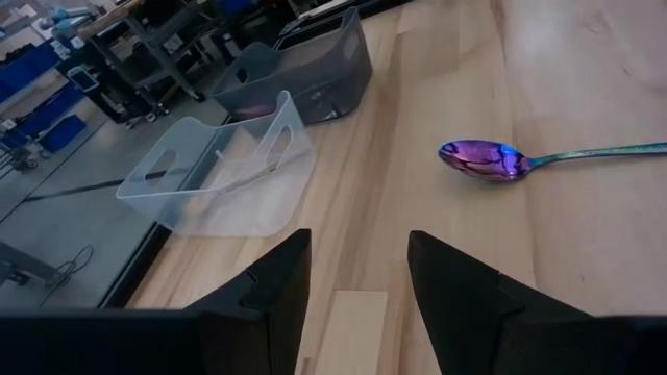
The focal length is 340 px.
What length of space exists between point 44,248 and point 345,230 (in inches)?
132.29

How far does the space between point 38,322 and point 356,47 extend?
439 millimetres

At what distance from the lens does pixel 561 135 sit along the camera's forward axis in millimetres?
265

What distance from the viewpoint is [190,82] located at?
3605 mm

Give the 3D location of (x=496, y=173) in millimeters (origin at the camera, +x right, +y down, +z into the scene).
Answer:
(121, -13, 252)

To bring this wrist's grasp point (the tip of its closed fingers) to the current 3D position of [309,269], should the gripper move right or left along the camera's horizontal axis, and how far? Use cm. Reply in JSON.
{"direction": "left", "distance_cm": 1.8}

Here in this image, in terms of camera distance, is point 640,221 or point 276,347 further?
point 640,221

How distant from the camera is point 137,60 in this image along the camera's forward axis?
135.44 inches

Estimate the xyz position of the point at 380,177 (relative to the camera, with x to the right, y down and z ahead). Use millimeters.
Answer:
(43, -13, 322)

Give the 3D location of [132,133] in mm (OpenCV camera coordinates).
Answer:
(-2261, -636, 3736)

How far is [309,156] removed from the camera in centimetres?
37.2

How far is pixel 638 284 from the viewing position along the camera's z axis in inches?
7.11

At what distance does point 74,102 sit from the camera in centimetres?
484.2

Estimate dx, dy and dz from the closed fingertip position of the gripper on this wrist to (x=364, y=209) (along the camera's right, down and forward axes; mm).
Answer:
(15, -2, 194)

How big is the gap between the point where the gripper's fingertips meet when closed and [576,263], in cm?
16.4

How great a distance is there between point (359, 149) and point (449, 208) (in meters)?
0.134

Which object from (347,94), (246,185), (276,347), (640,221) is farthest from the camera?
(347,94)

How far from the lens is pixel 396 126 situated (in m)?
0.365

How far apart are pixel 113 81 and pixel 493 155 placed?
4263 millimetres

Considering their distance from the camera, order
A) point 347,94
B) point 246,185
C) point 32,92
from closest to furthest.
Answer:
point 246,185 < point 347,94 < point 32,92

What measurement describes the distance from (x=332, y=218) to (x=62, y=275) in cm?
268.6

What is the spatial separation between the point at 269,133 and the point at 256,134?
0.167 meters

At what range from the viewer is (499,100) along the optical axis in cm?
32.2

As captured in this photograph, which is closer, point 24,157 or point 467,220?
point 467,220

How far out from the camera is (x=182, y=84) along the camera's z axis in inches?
135.55

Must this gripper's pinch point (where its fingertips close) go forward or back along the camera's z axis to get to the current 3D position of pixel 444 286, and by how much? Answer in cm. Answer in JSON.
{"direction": "back", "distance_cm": 2.9}
